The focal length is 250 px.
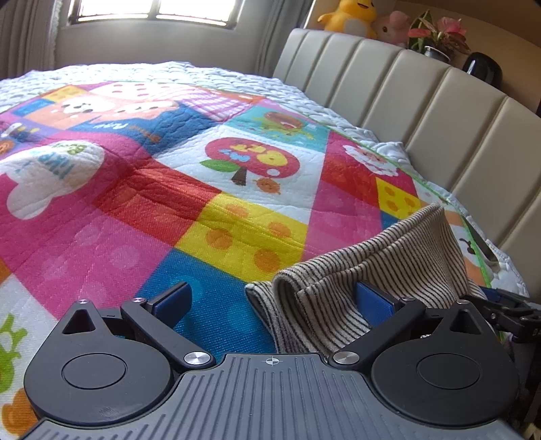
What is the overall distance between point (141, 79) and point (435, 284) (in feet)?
2.653

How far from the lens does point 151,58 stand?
4.525ft

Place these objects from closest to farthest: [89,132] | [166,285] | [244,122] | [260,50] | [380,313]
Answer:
[380,313]
[166,285]
[89,132]
[244,122]
[260,50]

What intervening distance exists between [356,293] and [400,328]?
0.211 feet

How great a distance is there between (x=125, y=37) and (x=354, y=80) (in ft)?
5.331

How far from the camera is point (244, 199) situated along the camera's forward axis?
252 millimetres

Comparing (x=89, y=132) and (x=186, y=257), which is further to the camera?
(x=89, y=132)

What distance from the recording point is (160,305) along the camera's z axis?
9.8 cm

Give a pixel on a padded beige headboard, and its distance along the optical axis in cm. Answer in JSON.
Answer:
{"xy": [422, 101], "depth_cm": 53.0}

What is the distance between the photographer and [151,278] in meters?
0.151

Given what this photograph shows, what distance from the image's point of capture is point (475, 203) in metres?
0.439

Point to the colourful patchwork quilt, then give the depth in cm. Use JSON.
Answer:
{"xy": [168, 210], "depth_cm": 20.3}

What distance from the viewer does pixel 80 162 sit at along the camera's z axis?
0.612ft

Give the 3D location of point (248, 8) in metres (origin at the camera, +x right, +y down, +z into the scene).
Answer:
(-0.186, -1.640, 1.387)

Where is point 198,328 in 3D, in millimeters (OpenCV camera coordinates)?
(-45, 62, 138)

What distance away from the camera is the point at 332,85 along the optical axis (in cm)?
80.8

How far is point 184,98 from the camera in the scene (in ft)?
1.407

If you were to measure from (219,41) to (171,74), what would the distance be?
3.984ft

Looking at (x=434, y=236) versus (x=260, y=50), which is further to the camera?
(x=260, y=50)

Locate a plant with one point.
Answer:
(436, 34)
